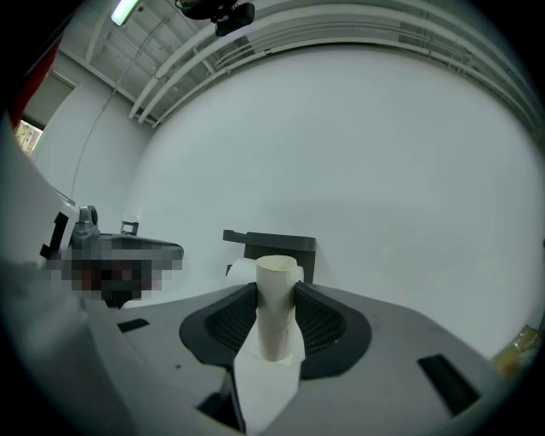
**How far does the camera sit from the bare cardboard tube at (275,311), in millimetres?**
approximately 99mm

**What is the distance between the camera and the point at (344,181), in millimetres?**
approximately 255mm

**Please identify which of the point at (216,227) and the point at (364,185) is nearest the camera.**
the point at (364,185)

